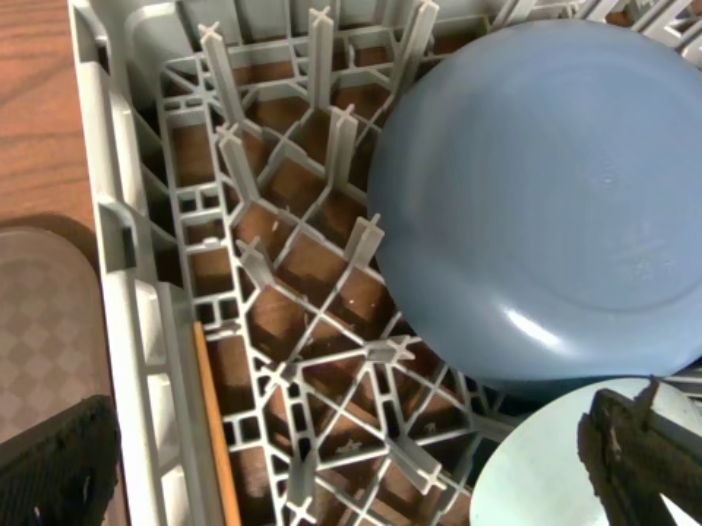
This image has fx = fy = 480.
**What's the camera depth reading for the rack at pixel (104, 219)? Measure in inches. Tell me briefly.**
Around 7.5 in.

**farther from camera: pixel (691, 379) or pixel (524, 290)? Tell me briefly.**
Pixel (691, 379), it's more distant.

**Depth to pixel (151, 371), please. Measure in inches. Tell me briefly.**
7.7 in.

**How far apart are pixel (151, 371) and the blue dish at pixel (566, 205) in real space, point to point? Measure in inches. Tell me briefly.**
Around 7.4 in.

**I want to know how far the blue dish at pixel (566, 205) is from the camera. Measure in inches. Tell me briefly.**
It's 8.0 in away.

